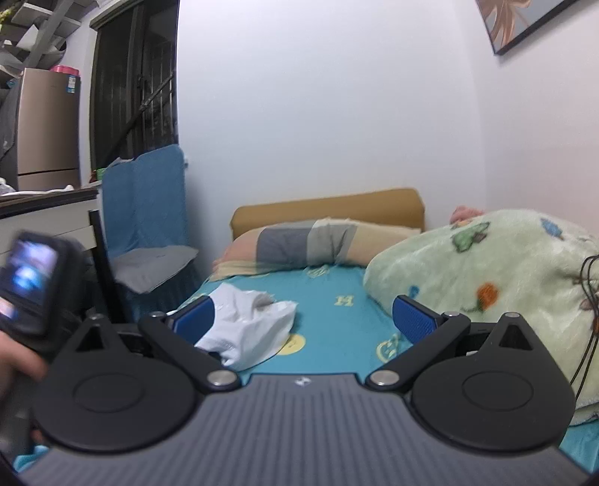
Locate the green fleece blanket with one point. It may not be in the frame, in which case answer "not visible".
column 486, row 280
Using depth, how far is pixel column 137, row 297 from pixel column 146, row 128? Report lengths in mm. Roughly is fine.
1153 millimeters
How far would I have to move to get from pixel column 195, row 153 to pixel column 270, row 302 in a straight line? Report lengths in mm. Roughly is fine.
1085 millimeters
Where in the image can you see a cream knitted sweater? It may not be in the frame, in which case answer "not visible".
not visible
